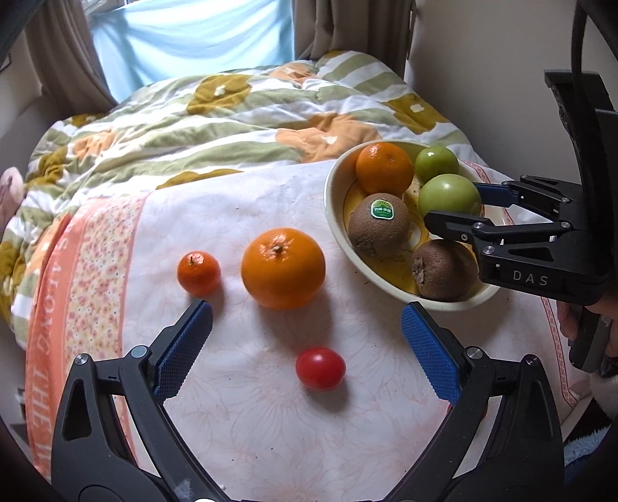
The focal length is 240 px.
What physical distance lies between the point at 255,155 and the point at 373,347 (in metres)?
0.498

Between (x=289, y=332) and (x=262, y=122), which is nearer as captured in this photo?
(x=289, y=332)

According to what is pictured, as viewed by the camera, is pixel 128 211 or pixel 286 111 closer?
pixel 128 211

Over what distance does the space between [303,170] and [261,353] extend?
0.654 ft

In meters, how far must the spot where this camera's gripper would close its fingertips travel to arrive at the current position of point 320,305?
0.056

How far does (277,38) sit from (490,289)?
1425 mm

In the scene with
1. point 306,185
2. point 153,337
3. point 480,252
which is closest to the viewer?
point 480,252

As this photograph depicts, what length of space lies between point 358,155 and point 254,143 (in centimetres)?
40.0

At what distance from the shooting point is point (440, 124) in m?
0.588

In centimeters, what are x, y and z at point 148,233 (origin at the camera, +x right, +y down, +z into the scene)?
(-17.3, -0.3, 21.7)

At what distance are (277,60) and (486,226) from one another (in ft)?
4.573

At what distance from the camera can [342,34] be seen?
761mm

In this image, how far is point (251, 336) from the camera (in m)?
0.167

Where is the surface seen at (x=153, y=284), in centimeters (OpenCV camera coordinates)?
(-14.6, 4.6, 18.7)

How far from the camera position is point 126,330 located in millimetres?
159

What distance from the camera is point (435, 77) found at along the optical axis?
0.822 meters

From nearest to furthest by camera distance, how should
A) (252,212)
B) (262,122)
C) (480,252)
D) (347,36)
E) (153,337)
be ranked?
1. (480,252)
2. (153,337)
3. (252,212)
4. (262,122)
5. (347,36)

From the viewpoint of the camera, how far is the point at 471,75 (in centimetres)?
61.3

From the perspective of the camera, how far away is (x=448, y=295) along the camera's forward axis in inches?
5.87

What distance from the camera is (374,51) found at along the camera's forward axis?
930mm

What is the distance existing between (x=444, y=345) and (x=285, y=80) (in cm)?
87.0

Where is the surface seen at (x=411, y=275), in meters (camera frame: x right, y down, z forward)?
(0.081, 0.031, 0.172)

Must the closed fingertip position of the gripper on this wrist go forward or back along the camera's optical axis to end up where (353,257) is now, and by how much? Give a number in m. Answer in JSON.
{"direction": "forward", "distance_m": 0.036}

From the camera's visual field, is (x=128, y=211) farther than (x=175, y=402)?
Yes

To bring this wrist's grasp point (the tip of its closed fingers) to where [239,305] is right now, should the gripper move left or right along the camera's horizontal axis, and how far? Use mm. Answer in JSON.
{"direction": "left", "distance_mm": 55}

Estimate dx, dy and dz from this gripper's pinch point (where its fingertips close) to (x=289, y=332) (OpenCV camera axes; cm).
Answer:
(-1.4, 3.8, 4.0)

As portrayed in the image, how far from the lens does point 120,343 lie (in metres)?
0.151
